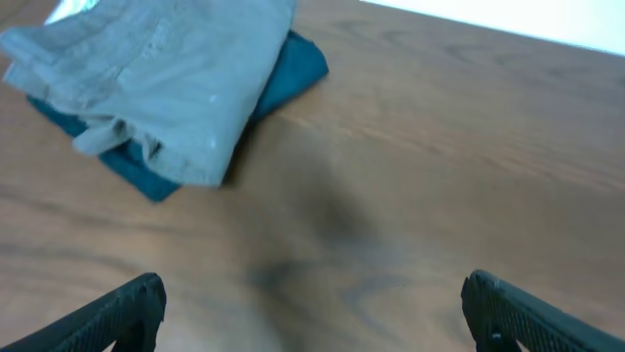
Q: how far are the fingertips from the grey garment at (127, 64)? Answer: ~37.0 centimeters
Q: how far are the fingertips from the blue garment at (300, 69)? Answer: ~38.4 centimeters
